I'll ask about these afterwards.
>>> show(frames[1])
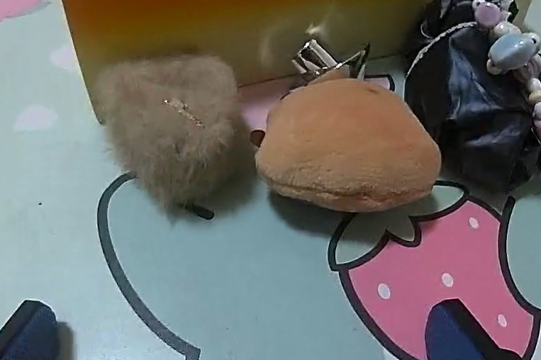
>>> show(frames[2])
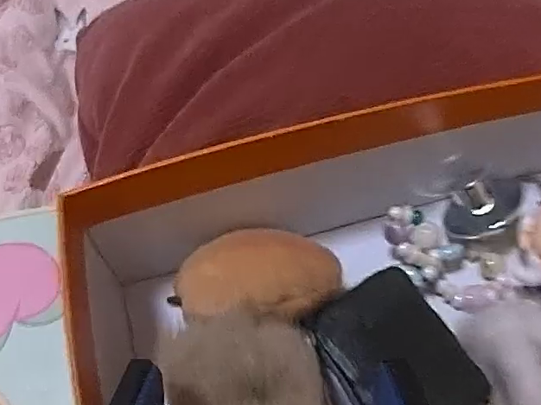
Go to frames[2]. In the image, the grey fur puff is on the right.
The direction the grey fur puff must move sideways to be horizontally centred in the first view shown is right.
